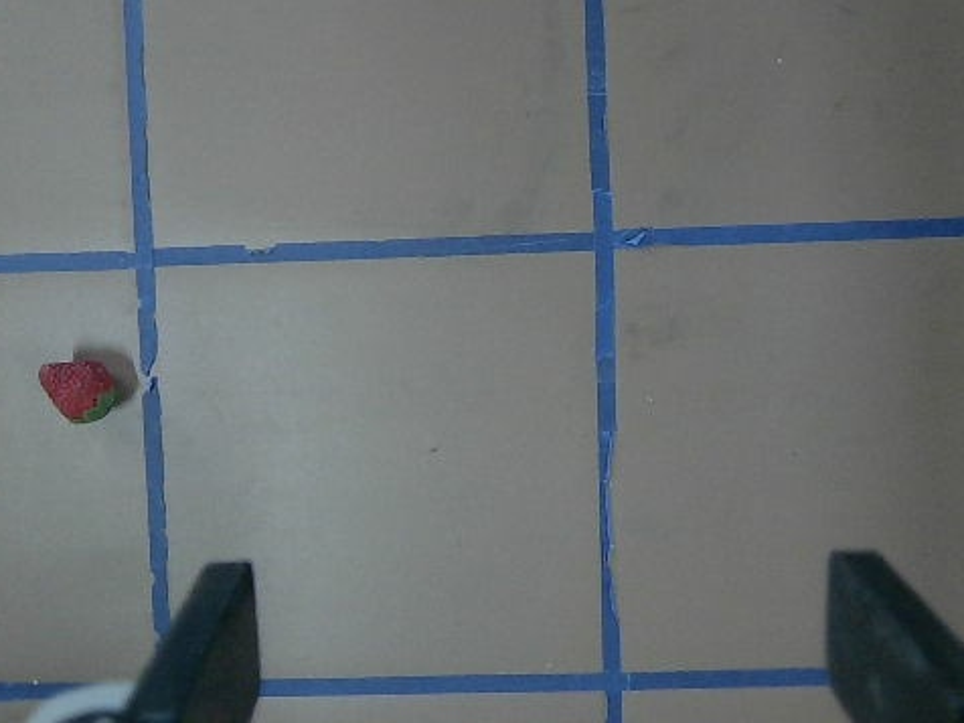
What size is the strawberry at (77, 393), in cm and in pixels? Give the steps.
Actual span ~ 3.1 cm
Opposite edges: (77, 361), (77, 422)
Span in the image = 422 - 361 = 61 px
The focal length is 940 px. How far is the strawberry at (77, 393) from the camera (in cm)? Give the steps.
Distance from the camera = focal length * actual span / span in the image = 940 * 3.1 / 61 = 47.8 cm
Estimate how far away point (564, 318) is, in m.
0.495
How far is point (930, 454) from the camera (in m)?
0.492
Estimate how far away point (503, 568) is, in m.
0.504
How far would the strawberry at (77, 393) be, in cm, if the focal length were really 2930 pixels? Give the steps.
Distance from the camera = focal length * actual span / span in the image = 2930 * 3.1 / 61 = 148.9 cm
